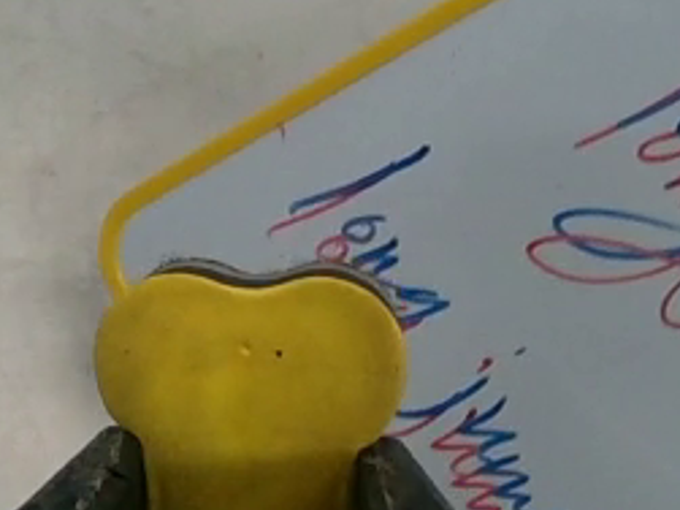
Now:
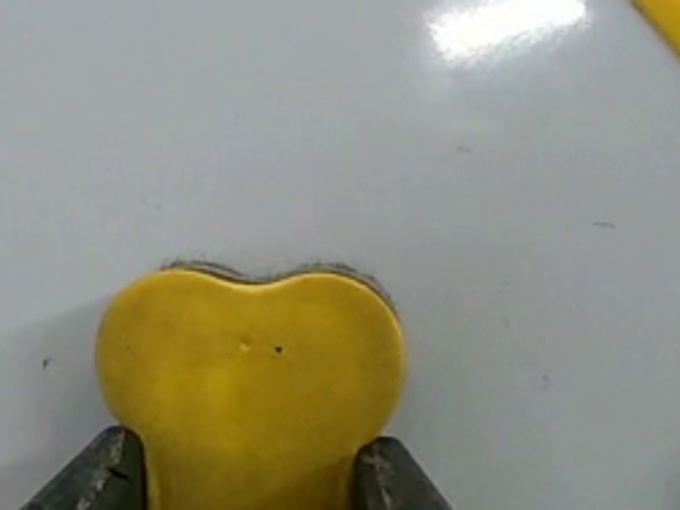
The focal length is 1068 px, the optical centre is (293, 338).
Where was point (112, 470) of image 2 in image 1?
on the gripper
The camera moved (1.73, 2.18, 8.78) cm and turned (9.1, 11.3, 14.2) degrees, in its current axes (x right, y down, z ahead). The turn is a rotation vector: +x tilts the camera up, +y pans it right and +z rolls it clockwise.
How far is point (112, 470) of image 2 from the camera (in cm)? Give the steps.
In image 1: it moves with the camera, so can't triangulate
Depth ≈ 12.6 cm
